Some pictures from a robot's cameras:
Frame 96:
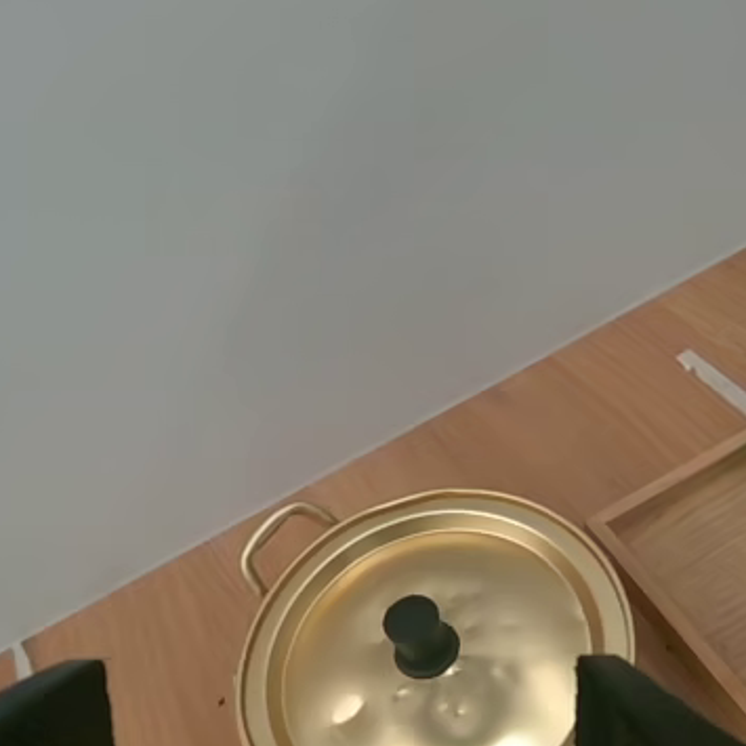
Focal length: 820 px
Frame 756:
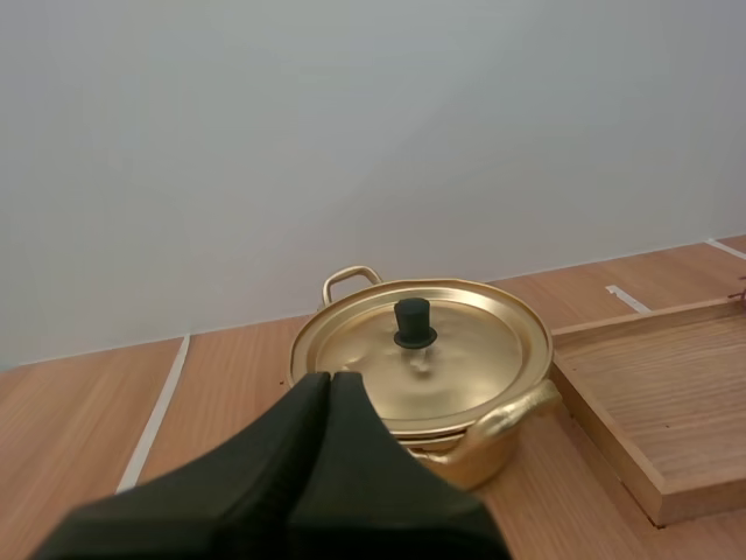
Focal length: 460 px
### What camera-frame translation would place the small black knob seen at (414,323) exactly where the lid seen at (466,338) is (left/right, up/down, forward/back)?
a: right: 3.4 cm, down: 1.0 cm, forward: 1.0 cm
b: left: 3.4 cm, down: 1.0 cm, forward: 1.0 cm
a: right: 3.4 cm, down: 1.0 cm, forward: 1.0 cm

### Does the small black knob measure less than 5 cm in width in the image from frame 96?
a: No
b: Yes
b: Yes

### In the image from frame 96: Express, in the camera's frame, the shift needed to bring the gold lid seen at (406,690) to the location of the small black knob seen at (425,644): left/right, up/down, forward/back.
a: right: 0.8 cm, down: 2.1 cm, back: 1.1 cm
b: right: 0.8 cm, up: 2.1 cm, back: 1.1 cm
b: right: 0.8 cm, up: 2.1 cm, back: 1.1 cm

